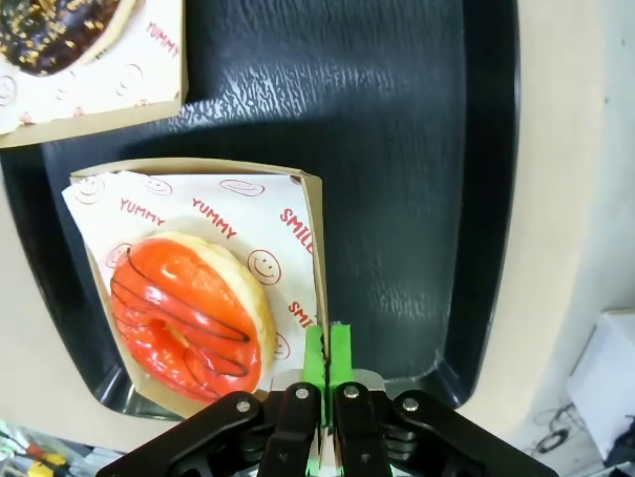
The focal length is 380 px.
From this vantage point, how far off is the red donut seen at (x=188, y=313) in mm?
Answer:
159
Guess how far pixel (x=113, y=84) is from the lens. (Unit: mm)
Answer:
166
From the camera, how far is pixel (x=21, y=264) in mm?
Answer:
233
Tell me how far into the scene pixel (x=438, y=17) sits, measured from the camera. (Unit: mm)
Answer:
162
